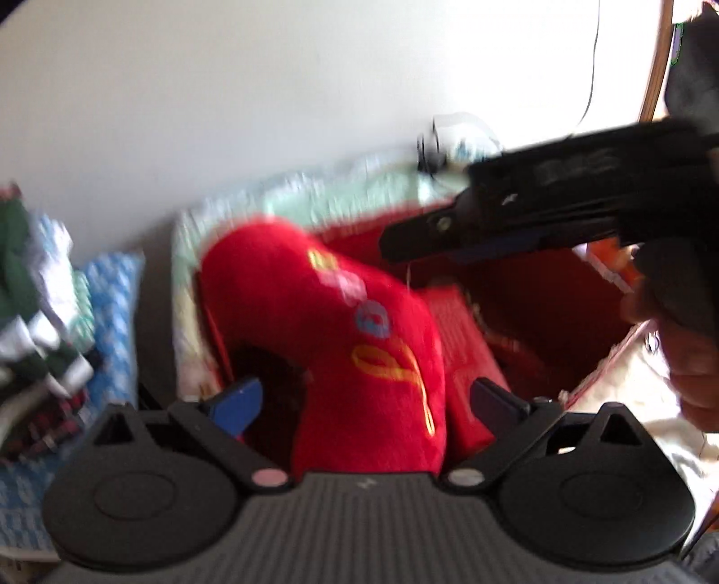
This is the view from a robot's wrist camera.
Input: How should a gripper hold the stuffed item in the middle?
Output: Gently squeeze its soft body
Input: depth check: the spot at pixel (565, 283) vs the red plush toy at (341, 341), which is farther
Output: The spot at pixel (565, 283)
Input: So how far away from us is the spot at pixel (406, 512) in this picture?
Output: 5.0 cm
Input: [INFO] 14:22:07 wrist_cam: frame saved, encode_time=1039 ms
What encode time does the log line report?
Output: The log line reports an encode time of 1039 ms.
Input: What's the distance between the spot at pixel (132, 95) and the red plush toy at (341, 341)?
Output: 50.0 cm
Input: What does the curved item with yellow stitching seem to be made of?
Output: It seems to be made of soft, plush fabric.
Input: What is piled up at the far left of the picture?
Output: A pile of clothes or fabric
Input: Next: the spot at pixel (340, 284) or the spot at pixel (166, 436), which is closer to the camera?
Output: The spot at pixel (166, 436)
